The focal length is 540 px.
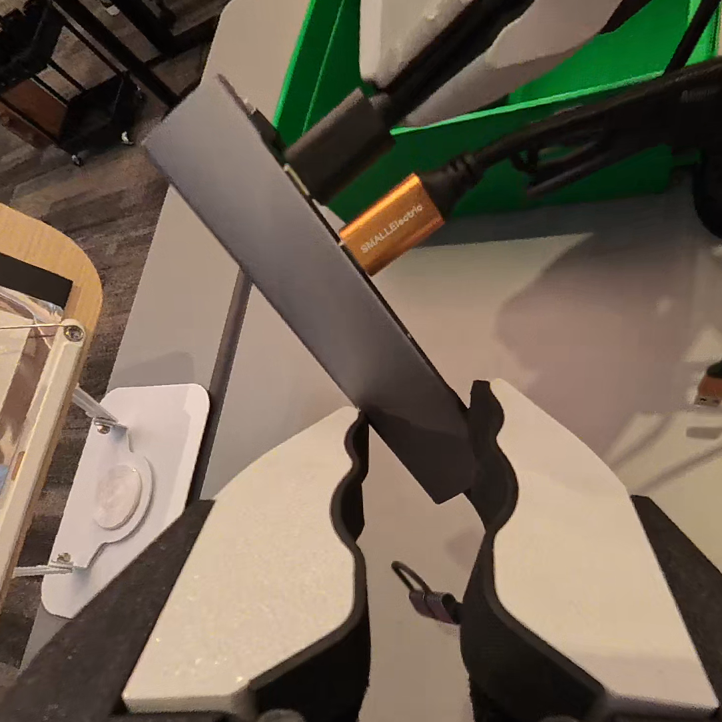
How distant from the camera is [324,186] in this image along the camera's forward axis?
0.386 ft

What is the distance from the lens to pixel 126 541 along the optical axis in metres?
0.500

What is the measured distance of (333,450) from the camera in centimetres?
10.5

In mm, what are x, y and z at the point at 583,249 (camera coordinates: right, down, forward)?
(159, -75, 378)

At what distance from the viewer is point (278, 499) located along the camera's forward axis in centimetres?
9.2

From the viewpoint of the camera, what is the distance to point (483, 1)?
112mm

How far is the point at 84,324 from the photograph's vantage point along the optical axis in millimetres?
430

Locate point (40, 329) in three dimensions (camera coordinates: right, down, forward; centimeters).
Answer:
(-21.7, -1.5, 40.9)

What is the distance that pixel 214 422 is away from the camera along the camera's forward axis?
51.1 centimetres

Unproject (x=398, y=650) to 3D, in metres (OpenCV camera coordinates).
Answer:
(0.025, 0.192, 0.327)

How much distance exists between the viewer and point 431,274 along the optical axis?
0.442 m

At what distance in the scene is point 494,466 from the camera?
3.86 inches
